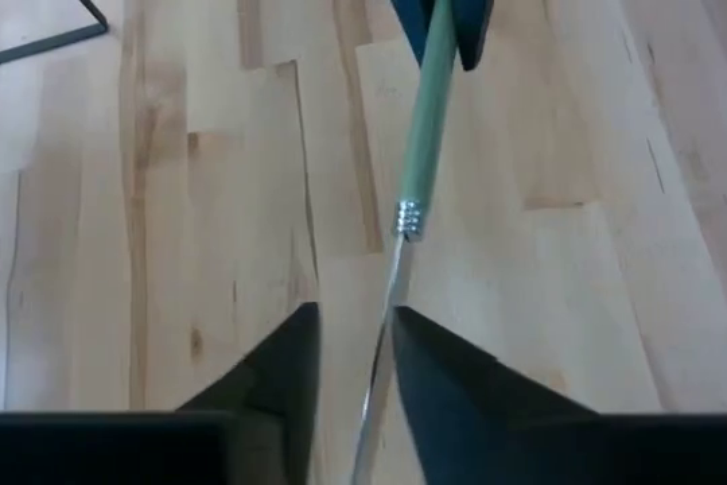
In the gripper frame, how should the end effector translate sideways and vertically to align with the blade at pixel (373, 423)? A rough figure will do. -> 1 inch to the right / 5 inches down
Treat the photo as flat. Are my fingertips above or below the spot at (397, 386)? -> above
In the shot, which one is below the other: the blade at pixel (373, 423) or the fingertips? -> the blade at pixel (373, 423)
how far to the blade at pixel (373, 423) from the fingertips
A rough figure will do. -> 6 inches
